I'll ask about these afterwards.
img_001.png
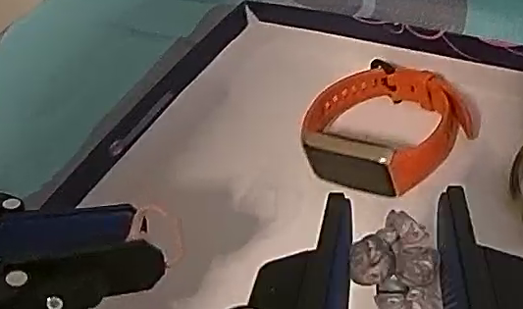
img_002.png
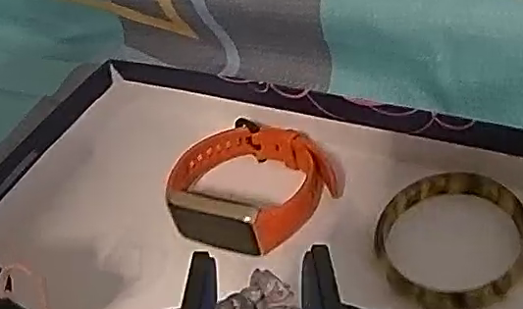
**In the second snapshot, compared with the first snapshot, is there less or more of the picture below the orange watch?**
Less.

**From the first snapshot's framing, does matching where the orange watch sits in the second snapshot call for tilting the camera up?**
Yes.

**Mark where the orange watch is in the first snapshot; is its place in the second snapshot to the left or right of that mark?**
Left.

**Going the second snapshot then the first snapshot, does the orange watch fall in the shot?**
No.

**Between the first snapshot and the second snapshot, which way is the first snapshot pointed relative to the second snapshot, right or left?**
Left.

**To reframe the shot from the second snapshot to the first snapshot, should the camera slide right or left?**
Left.

